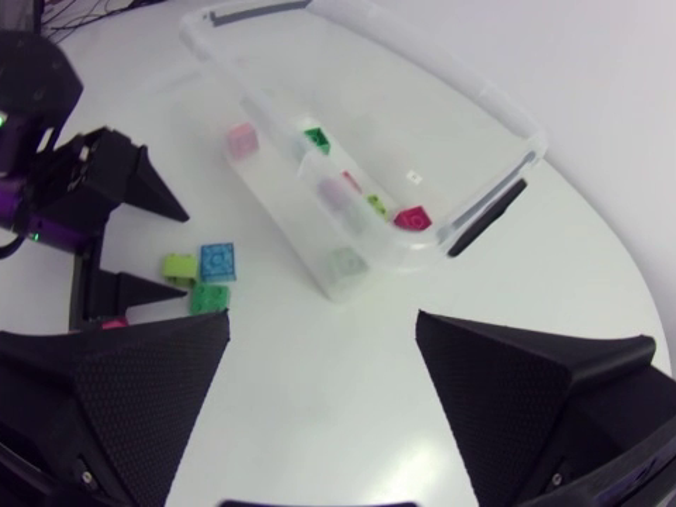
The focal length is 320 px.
- the surface at (293, 109) camera distance: 0.379 m
- estimated depth of the surface at (324, 496): 0.220 m
- measured distance the surface at (293, 109) to the surface at (338, 264): 0.213 m
- direct distance the surface at (504, 165)–the surface at (364, 359): 0.210 m
- the surface at (324, 496) ↔ the surface at (188, 107) distance: 0.491 m
